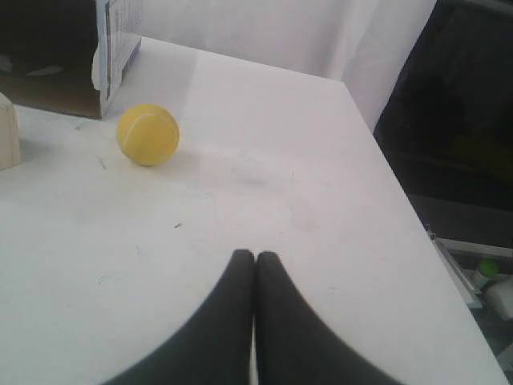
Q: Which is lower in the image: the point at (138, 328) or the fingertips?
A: The point at (138, 328)
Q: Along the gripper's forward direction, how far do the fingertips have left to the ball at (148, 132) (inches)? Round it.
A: About 10 in
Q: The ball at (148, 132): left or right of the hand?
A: Left
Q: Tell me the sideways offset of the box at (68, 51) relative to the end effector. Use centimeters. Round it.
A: 18 cm to the left
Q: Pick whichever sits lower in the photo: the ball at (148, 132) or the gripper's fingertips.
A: The gripper's fingertips
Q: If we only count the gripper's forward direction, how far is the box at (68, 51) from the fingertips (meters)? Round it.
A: About 0.32 m
